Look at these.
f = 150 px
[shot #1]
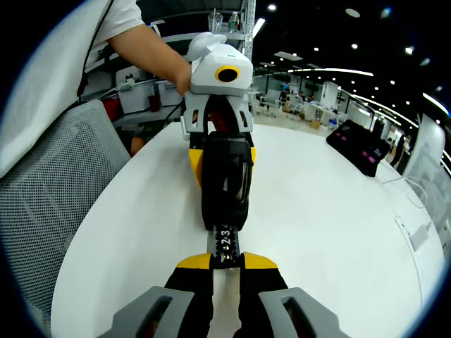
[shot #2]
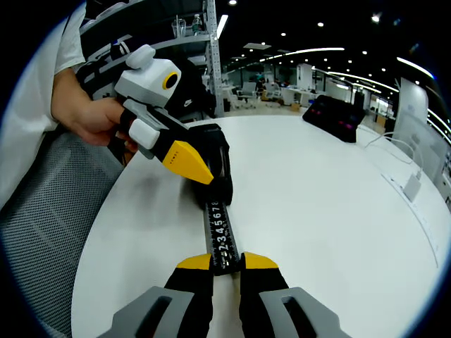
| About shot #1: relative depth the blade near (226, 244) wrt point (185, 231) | -3.5 centimeters. |
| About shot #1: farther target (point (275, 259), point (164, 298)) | Point (275, 259). |
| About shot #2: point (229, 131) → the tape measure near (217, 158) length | 26.7 centimeters. |
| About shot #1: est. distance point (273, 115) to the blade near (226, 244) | 447.5 centimeters. |
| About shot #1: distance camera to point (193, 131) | 17.4 centimeters. |
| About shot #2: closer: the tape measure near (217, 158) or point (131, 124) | Point (131, 124). |
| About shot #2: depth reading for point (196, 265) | 8.0 centimeters. |
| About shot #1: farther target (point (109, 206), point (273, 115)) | Point (273, 115). |
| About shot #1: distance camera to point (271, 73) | 435.8 centimeters. |
